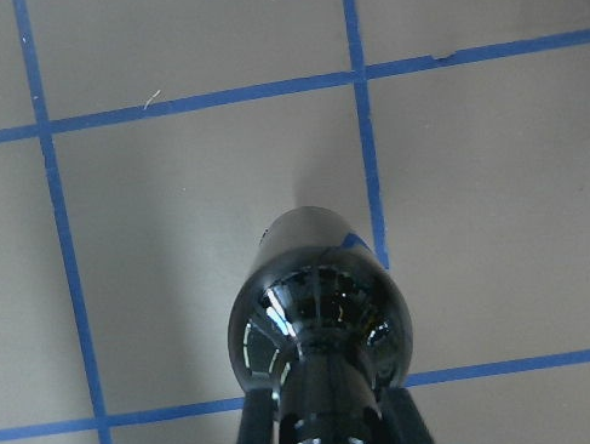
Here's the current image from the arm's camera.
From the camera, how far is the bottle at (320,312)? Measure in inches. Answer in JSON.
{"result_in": 7.9}
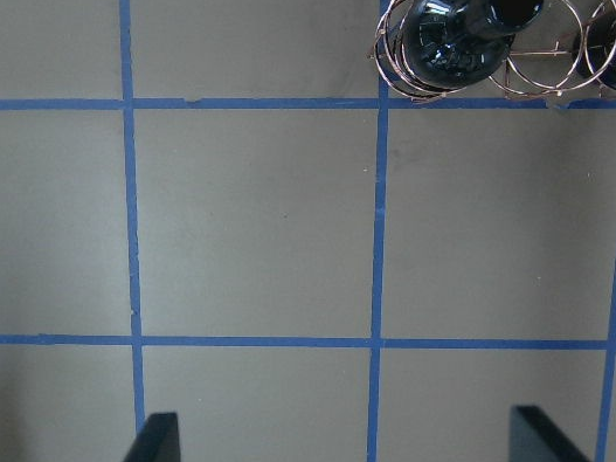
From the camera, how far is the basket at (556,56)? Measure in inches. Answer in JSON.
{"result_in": 19.7}
